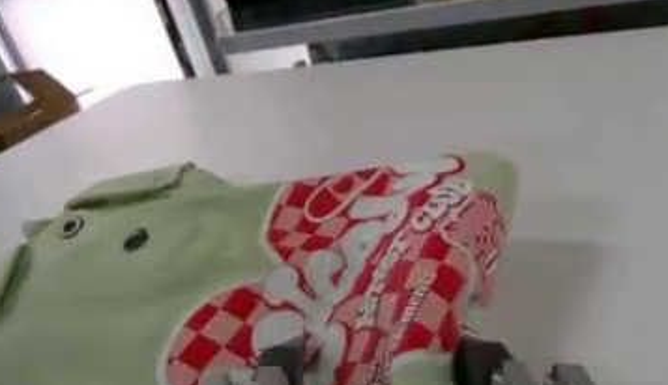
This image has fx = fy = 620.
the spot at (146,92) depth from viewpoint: 746 mm
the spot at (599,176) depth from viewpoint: 305 mm
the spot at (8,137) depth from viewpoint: 2508 mm
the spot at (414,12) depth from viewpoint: 1037 mm
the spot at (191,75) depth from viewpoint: 1292 mm
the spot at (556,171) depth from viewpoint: 323 mm
